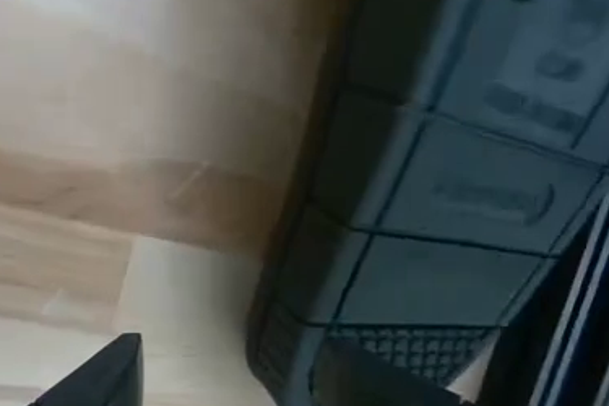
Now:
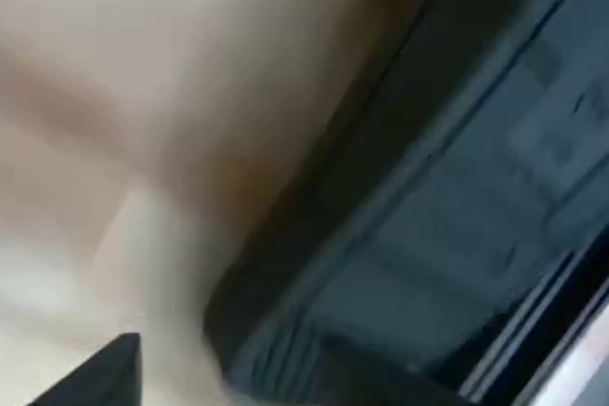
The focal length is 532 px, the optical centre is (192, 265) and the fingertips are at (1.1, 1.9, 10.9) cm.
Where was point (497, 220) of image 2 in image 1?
[522, 165]
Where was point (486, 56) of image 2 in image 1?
[445, 5]
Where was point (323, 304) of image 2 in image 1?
[356, 307]
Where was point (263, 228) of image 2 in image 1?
[275, 243]
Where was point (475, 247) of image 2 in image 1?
[503, 198]
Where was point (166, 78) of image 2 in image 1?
[137, 128]
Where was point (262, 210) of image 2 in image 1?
[270, 226]
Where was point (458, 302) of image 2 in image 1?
[503, 266]
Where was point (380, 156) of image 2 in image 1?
[370, 137]
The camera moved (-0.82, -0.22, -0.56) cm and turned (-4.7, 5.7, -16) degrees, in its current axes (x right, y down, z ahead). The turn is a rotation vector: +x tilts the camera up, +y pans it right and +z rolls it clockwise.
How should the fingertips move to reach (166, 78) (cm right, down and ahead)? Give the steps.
Same point in image 1: (137, 128)
Lens distortion: small
With the camera's turn undone = (137, 128) rotated by (4.7, -5.7, 16) degrees = (129, 61)
Disparity in x = 129 - 166 = -37 px
Pixels from centre = 129 - 192 = -63 px
Depth = (focal length * move right - pixels from centre * move ahead) / disparity = (532 * (-0.82) - (-63) * (-0.56)) / (-37) = (-436.24 - 35.28) / (-37) = -471.52 / (-37) = 12.7 cm
Right of the camera = (x - centre x) * depth / focal length = (166 - 192) * 12.7 / 532 = -0.6 cm
Down from the camera = (y - centre y) * depth / focal length = (78 - 265) * 12.7 / 532 = -4.5 cm
From the fingertips = (right, down, depth) - fingertips = (-0.6, -4.5, 12.7) - (1.1, 1.9, 10.9) = (-1.7, -6.4, 1.8) cm
Between the fingers? no
